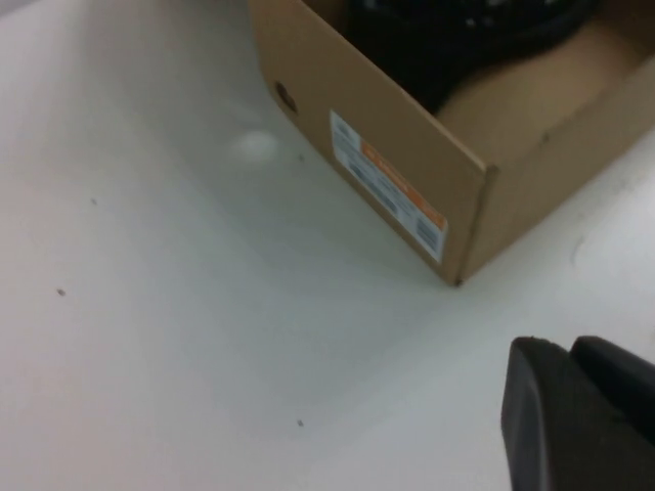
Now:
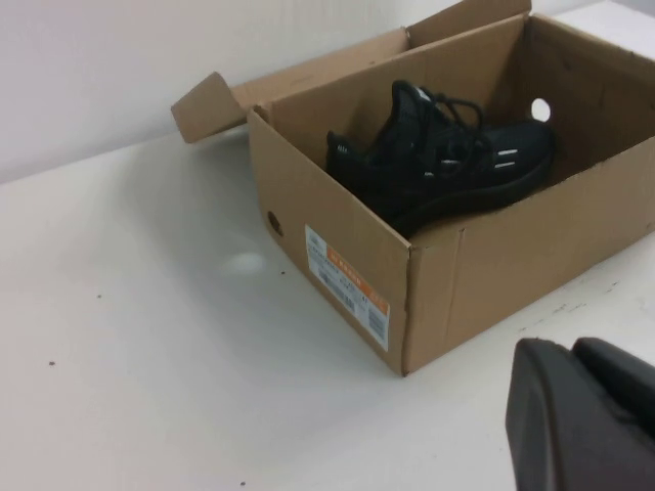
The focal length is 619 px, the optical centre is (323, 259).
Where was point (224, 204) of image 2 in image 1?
[216, 66]
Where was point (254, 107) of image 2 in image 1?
out of view
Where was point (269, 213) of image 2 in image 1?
[277, 83]
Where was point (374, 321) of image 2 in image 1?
[424, 232]
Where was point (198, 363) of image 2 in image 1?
[223, 279]
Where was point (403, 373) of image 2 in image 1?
[457, 282]
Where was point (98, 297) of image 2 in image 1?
[92, 202]
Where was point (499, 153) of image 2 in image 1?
out of view
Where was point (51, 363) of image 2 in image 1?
[60, 292]
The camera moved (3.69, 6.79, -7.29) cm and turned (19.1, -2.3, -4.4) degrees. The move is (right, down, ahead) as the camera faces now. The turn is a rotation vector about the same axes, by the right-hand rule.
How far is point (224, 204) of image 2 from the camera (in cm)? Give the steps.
Match in image 1: (216, 66)
Lens distortion: small
Corrected for the turn = (216, 66) rotated by (-19.1, 2.3, 4.4) degrees = (253, 272)
Disparity in y = 272 − 204 = 68 px
Pixels from centre = 272 − 259 = 13 px
Depth = (focal length × move down − pixels from centre × move ahead) / disparity = (619 × 6.79 − 13 × (-7.29)) / 68 = (4203.01 − (-94.77)) / 68 = 4297.78 / 68 = 63.2 cm
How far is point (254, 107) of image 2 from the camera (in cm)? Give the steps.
Match in image 1: out of view, so can't triangulate
Depth by eye ≈ 50.3 cm
